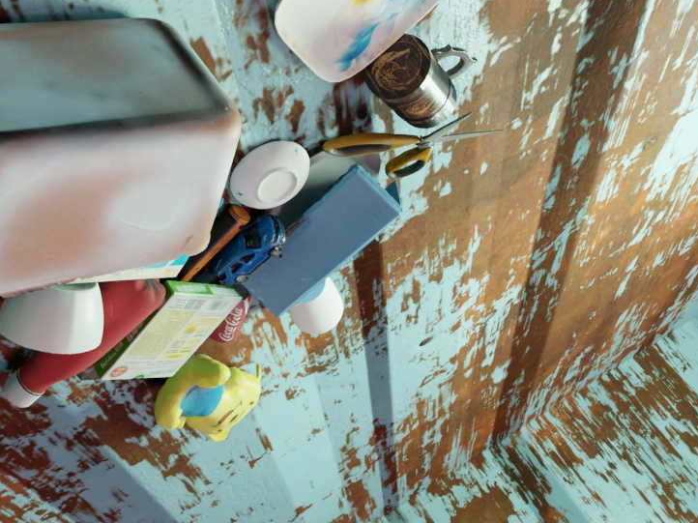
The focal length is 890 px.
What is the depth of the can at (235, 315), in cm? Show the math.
Opposite edges: (247, 289), (220, 343)
Real size ~ 8.3 cm
Apparent size = sqrt((247 - 220)**2 + (343 - 289)**2) = 60 px
Distance from the camera = focal length * real size / apparent size = 890 * 8.3 / 60 = 123.1 cm
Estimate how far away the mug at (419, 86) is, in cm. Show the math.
Opposite edges: (364, 70), (455, 103)
Real size ~ 11.3 cm
Apparent size = sqrt((455 - 364)**2 + (103 - 70)**2) = 97 px
Distance from the camera = focal length * real size / apparent size = 890 * 11.3 / 97 = 103.7 cm
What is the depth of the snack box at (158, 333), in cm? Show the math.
Opposite edges: (90, 369), (241, 297)
Real size ~ 21.9 cm
Apparent size = sqrt((241 - 90)**2 + (369 - 297)**2) = 167 px
Distance from the camera = focal length * real size / apparent size = 890 * 21.9 / 167 = 116.7 cm
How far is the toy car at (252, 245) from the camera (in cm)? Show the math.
Opposite edges: (214, 275), (281, 222)
Real size ~ 10.9 cm
Apparent size = sqrt((281 - 214)**2 + (275 - 222)**2) = 85 px
Distance from the camera = focal length * real size / apparent size = 890 * 10.9 / 85 = 114.1 cm
